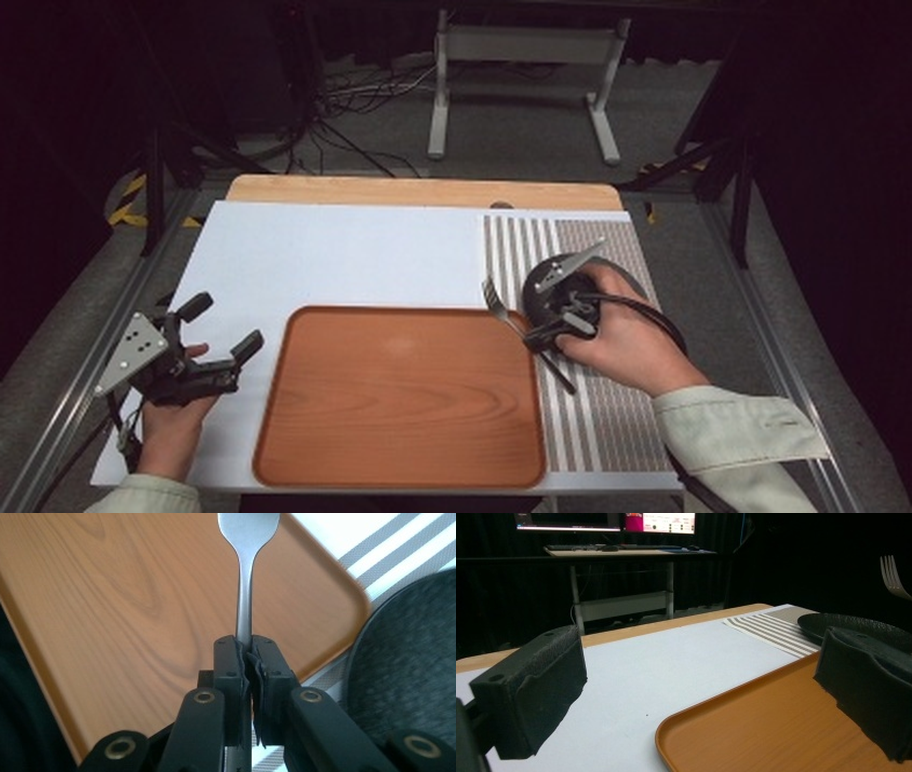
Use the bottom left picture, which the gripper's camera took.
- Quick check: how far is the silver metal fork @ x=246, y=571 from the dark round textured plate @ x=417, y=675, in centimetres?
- about 17.0 centimetres
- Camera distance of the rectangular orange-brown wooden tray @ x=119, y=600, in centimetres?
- about 23.9 centimetres
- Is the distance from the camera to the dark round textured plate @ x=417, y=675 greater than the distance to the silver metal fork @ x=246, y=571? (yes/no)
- yes
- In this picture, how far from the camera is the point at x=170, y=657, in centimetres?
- about 22.2 centimetres
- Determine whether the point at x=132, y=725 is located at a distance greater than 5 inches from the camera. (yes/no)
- yes
